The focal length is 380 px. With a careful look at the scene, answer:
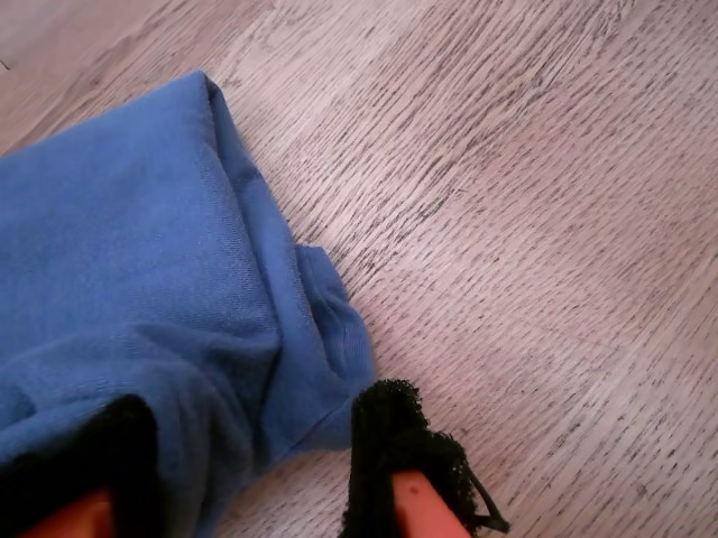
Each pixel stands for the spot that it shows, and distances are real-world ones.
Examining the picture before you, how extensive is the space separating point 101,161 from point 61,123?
116mm

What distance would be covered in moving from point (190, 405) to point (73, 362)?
0.035 metres

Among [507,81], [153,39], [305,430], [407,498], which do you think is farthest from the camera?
[153,39]

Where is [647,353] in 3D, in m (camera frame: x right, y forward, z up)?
(0.095, 0.112, -0.025)

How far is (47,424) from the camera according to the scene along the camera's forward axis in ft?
0.248

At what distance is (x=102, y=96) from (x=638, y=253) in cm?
26.7

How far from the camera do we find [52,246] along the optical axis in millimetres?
138

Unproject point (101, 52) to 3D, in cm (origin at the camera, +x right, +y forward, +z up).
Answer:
(-13.9, 23.4, 13.3)

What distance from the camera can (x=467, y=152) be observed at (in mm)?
146

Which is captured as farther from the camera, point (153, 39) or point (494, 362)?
point (153, 39)

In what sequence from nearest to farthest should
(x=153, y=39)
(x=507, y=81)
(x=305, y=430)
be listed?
(x=305, y=430) < (x=507, y=81) < (x=153, y=39)

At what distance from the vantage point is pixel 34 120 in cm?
23.5

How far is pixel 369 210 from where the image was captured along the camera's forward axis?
0.495 ft

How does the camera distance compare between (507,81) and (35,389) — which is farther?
(507,81)

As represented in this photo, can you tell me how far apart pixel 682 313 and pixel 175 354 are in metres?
0.149

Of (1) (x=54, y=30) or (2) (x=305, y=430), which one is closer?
(2) (x=305, y=430)

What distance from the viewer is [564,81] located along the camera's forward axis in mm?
143

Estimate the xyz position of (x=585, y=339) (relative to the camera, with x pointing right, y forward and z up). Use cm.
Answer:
(8.0, 11.8, -2.2)

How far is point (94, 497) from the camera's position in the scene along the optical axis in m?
0.071

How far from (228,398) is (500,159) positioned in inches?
4.93

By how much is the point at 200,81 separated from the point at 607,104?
153 mm

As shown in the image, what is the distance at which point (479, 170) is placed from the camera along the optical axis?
0.468ft

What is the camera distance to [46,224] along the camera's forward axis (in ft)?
0.465
